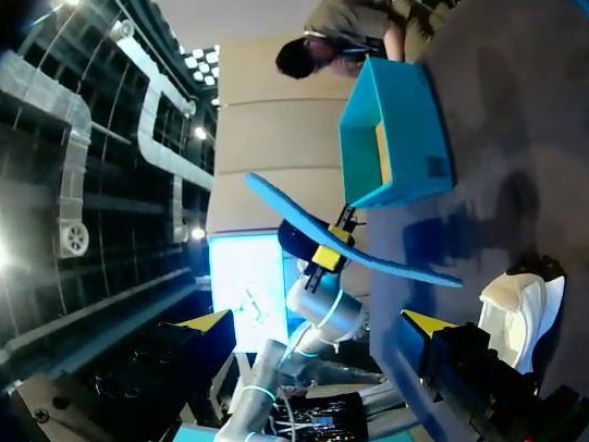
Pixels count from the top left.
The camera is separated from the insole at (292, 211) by 8.0 inches.
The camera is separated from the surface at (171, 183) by 198.7 inches.
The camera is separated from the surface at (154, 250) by 179.0 inches.
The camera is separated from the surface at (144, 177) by 164.9 inches.
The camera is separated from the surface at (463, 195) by 13.3 inches.
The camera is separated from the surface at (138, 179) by 158.7 inches.
